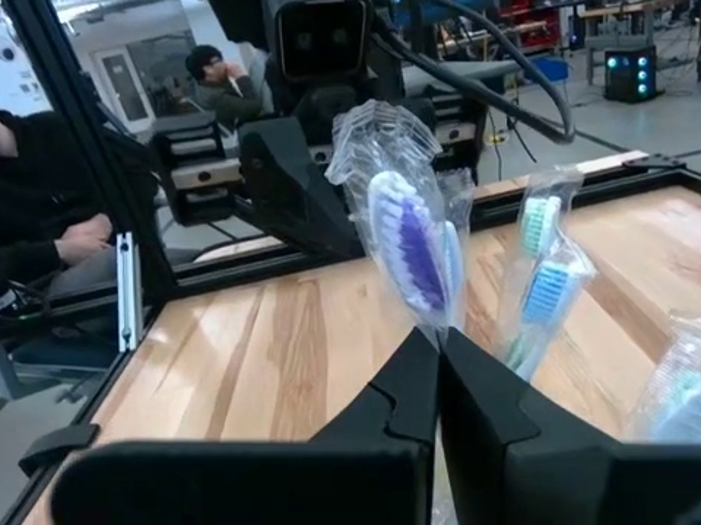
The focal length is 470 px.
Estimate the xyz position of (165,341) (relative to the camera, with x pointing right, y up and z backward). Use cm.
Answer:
(-21.4, -9.3, -57.2)

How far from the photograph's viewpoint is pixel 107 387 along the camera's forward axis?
515mm

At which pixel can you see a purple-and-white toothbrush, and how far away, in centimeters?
(412, 250), 10.0 centimeters

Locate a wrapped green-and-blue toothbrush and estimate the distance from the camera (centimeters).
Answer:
(544, 285), 17.6 centimeters

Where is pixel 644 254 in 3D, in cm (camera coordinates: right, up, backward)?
(31.7, 0.9, -48.3)

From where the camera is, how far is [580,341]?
1.279ft

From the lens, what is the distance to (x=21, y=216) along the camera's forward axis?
133.0 cm

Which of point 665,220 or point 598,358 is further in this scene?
point 665,220

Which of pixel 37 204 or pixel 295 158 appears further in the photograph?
pixel 37 204

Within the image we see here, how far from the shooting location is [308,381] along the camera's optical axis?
0.439 m

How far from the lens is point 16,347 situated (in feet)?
4.527

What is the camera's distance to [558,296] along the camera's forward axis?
174 millimetres

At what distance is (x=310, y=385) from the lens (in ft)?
1.416

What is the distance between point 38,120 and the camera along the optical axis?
1.383 metres

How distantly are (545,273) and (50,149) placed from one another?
1.541 meters

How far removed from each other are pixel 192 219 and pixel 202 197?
14mm

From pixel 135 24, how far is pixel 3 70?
1355 millimetres

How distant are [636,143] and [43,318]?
3.835 meters

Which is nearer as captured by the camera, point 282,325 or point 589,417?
point 589,417
